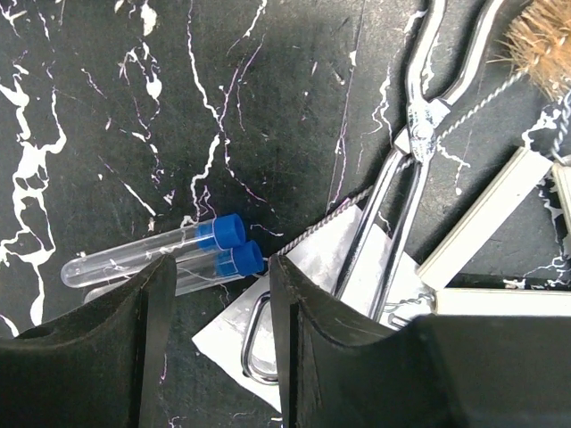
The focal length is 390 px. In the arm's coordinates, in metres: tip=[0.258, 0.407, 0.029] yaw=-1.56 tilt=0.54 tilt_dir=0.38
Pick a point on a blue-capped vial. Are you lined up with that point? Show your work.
Blue-capped vial: at (215, 235)
Going straight down, the gripper lands at: (220, 262)
Error right in the image ≈ -0.002 m
Error up in the image ≈ 0.012 m
Image right, in the arm's axes = (cos(yaw), sin(yaw)) = (cos(-1.56), sin(-1.56)) = (0.011, -1.000)
Image up, in the arm's axes = (-sin(yaw), cos(yaw)) = (1.000, 0.011)
Move = error right × image right + error up × image up = -0.002 × (0.011, -1.000) + 0.012 × (1.000, 0.011) = (0.012, 0.002) m
New position = tip + move = (0.258, 0.407) + (0.012, 0.002) = (0.270, 0.409) m
Length of the move = √(0.012² + 0.002²) = 0.012 m
Lined up (within 0.02 m)? 0.012 < 0.02, so yes
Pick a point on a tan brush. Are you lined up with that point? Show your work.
Tan brush: at (561, 35)
Going straight down, the gripper lands at: (220, 262)
Error right in the image ≈ 0.094 m
Error up in the image ≈ 0.079 m
Image right, in the arm's axes = (cos(yaw), sin(yaw)) = (cos(-1.56), sin(-1.56)) = (0.011, -1.000)
Image up, in the arm's axes = (-sin(yaw), cos(yaw)) = (1.000, 0.011)
Move = error right × image right + error up × image up = 0.094 × (0.011, -1.000) + 0.079 × (1.000, 0.011) = (0.080, -0.093) m
New position = tip + move = (0.258, 0.407) + (0.080, -0.093) = (0.338, 0.314) m
Length of the move = √(0.080² + (-0.093)²) = 0.123 m
Lined up (within 0.02 m)? 0.123 ≥ 0.02, so no
